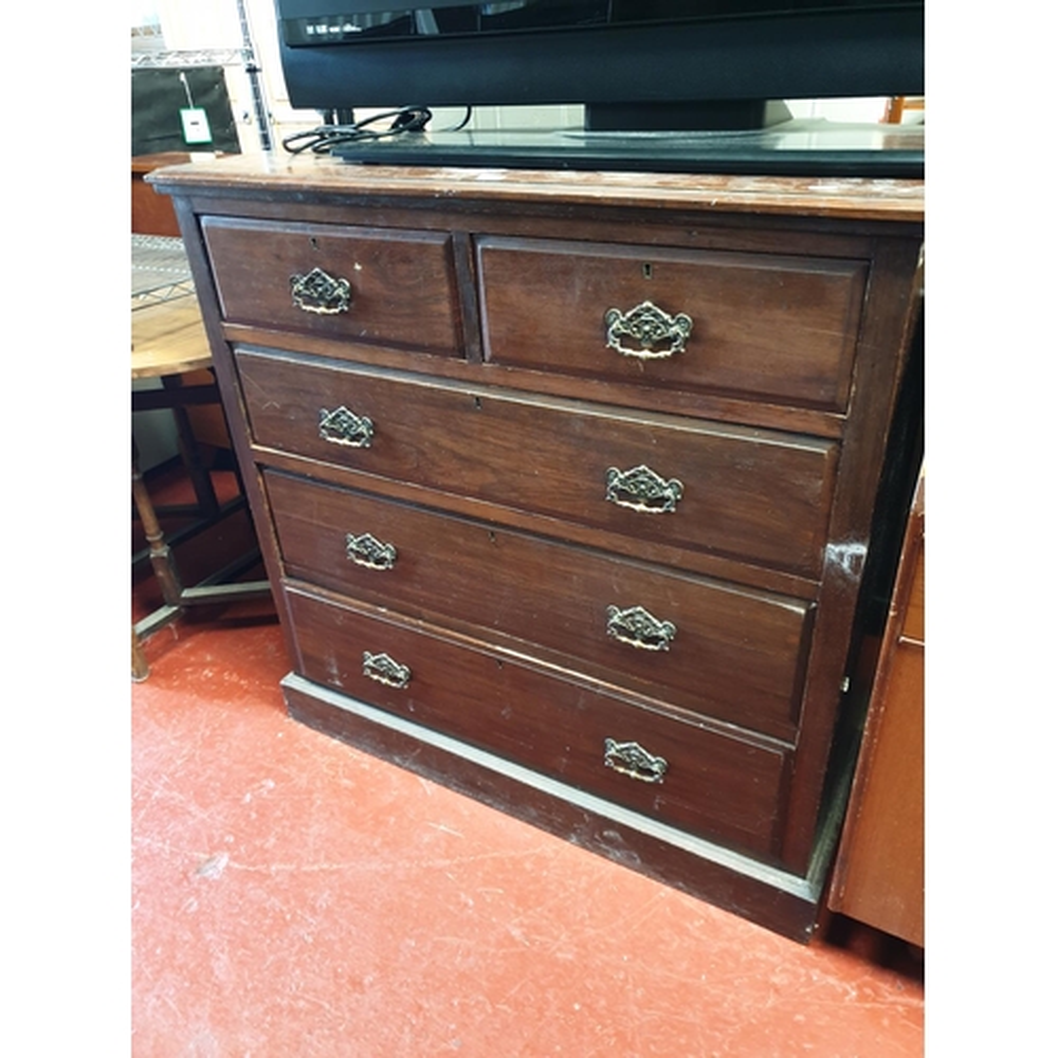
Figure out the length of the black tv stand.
about 0.79 metres
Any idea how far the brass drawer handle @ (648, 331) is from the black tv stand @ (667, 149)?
about 0.27 metres
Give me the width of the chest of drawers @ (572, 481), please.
about 1.17 metres
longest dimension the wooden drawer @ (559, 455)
about 0.84 metres
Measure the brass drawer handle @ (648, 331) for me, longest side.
about 0.11 metres
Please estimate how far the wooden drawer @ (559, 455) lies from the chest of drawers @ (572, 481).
about 0.04 metres
